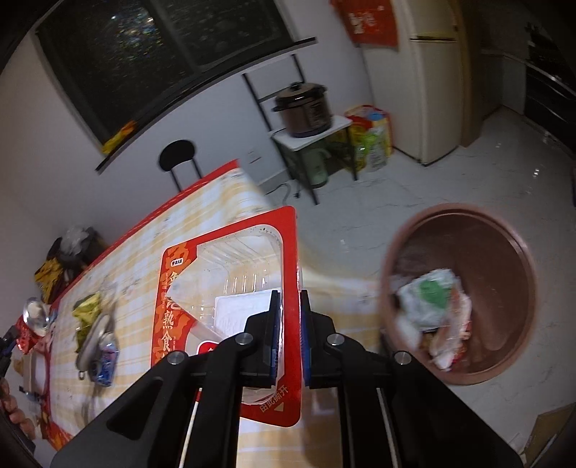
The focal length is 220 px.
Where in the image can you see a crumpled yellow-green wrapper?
(86, 310)

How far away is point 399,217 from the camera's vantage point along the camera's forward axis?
3.623ft

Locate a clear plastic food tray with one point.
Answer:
(245, 274)

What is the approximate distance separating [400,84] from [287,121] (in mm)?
744

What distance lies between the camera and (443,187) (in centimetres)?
109.4

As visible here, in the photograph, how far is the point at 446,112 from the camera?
95.7 centimetres

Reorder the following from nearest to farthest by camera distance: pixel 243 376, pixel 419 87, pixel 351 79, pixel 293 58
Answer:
pixel 243 376
pixel 419 87
pixel 293 58
pixel 351 79

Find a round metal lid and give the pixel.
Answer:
(95, 340)

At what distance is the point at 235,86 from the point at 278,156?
1.929 feet

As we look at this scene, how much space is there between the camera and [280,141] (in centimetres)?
116.0

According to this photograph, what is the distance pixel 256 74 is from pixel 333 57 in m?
0.560

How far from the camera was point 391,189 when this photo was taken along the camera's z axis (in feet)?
4.045

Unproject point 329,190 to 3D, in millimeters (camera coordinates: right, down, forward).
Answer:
(278, -323, 1415)

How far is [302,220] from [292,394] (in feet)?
4.193

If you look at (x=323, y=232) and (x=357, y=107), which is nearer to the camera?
(x=323, y=232)

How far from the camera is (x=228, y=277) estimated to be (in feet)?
0.539

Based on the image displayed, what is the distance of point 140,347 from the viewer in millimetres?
286

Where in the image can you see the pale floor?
(450, 172)

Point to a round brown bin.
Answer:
(504, 252)

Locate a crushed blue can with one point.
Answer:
(106, 364)

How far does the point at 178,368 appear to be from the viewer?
5.9 centimetres

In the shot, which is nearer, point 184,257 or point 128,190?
point 184,257

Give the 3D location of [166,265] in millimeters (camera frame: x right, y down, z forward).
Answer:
(-105, 23, 173)
